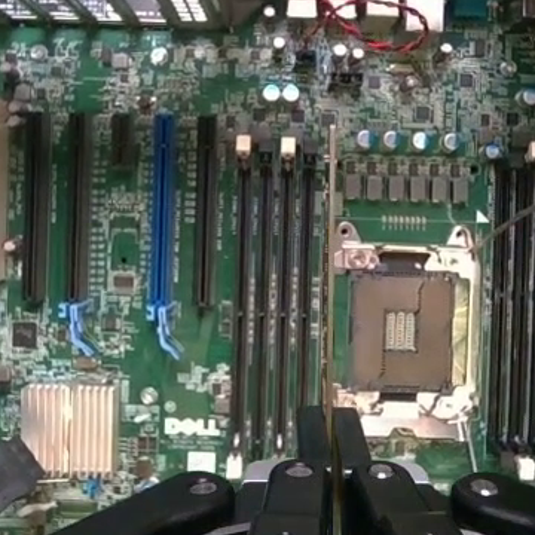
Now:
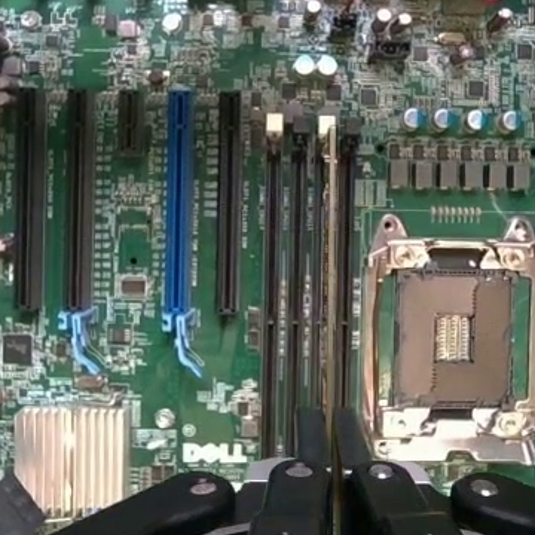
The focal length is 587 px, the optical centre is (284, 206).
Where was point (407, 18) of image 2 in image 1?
[360, 53]
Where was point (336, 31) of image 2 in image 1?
[298, 64]
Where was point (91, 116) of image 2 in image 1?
[89, 135]
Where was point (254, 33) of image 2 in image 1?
[229, 64]
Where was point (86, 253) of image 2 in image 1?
[84, 252]
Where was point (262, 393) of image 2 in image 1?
[233, 375]
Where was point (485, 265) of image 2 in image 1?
[428, 267]
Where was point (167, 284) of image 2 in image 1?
[151, 280]
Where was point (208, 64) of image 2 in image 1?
[190, 91]
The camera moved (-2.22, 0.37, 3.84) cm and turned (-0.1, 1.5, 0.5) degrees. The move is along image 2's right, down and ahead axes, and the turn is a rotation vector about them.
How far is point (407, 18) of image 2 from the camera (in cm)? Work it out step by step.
Same point in image 1: (360, 53)
Lens distortion: small
Without the rotation = (360, 53) rotated by (0.1, -1.5, -0.5) degrees = (343, 52)
Disparity in x = 343 - 407 = -64 px
Pixels from centre = 343 - 284 = 59 px
Depth = (focal length * move right - pixels from centre * move ahead) / disparity = (587 * (-2.22) - 59 * 3.84) / (-64) = (-1303.14 - 226.56) / (-64) = -1529.7 / (-64) = 23.9 cm
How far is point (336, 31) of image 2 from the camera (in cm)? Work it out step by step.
Same point in image 1: (298, 64)
Lens distortion: small
Without the rotation = (298, 64) rotated by (0.1, -1.5, -0.5) degrees = (281, 63)
Disparity in x = 281 - 336 = -55 px
Pixels from centre = 281 - 284 = -3 px
Depth = (focal length * move right - pixels from centre * move ahead) / disparity = (587 * (-2.22) - (-3) * 3.84) / (-55) = (-1303.14 - (-11.52)) / (-55) = -1291.62 / (-55) = 23.5 cm
